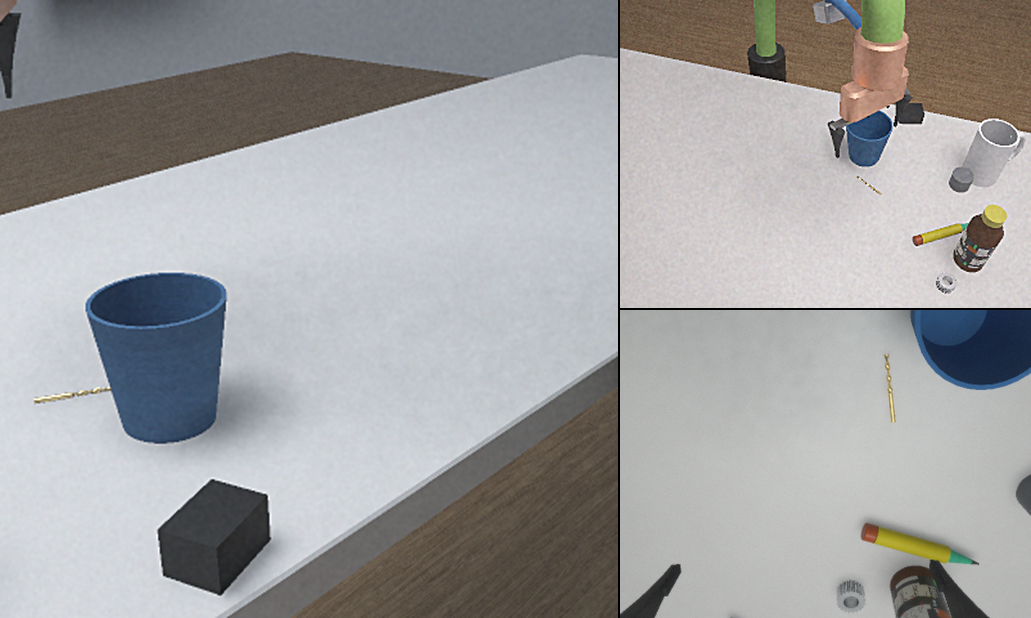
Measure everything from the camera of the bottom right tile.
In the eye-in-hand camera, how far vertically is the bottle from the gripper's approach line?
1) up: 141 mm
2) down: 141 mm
2
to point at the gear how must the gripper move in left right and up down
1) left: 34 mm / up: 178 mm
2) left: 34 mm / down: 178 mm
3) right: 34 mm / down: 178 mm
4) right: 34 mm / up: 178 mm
3
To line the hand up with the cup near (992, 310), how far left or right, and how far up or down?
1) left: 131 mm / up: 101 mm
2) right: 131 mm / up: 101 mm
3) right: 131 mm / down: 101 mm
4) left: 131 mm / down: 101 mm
2
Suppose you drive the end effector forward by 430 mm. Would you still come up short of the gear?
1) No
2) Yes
1
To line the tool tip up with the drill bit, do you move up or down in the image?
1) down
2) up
2
